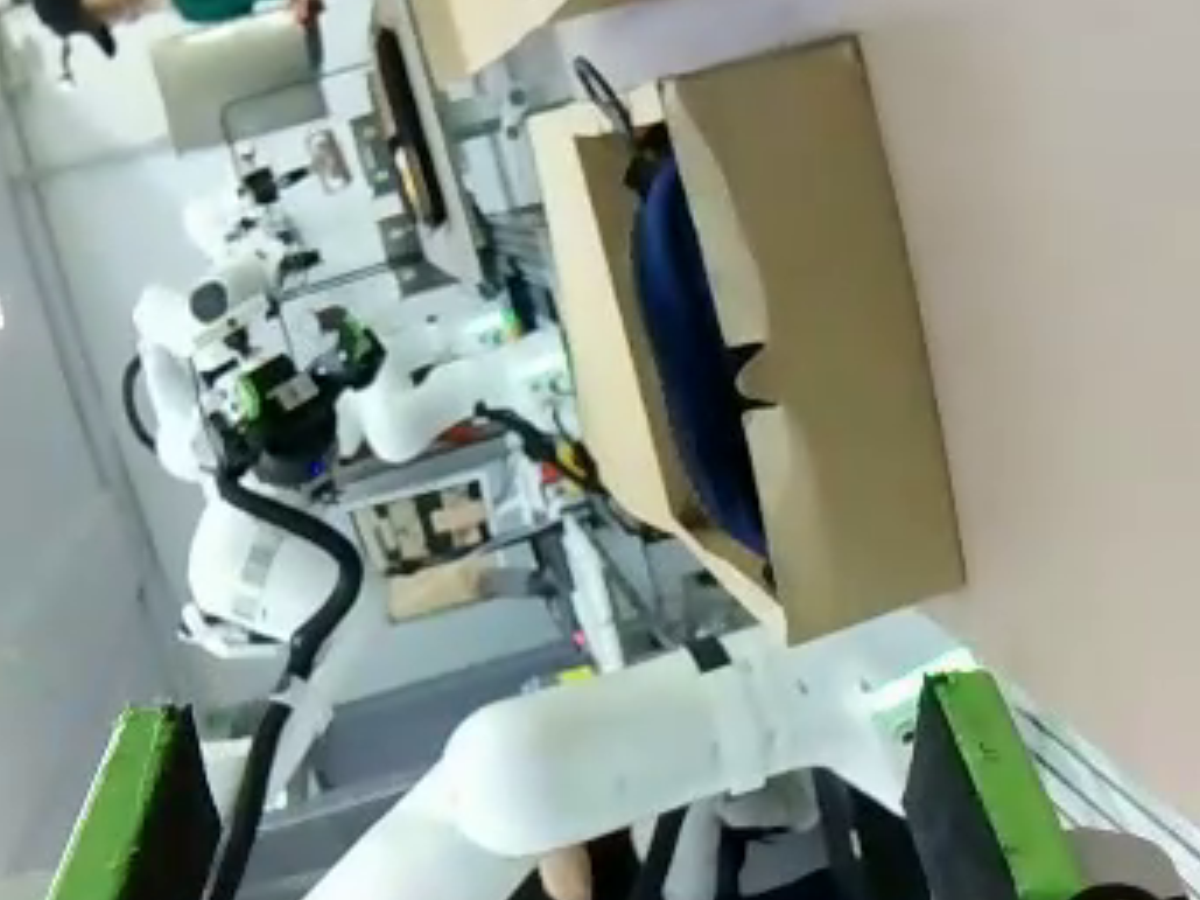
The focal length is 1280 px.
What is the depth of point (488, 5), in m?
0.726
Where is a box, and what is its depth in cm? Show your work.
Location: (778, 141)
Endpoints: (687, 79), (809, 637)
Apparent size = √((809 - 687)² + (637 - 79)²) = 571 px
True size ≈ 23.2 cm
Depth = focal length × true size / apparent size = 1280 × 23.2 / 571 = 52.0 cm
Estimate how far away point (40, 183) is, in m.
5.970
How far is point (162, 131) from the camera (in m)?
6.040
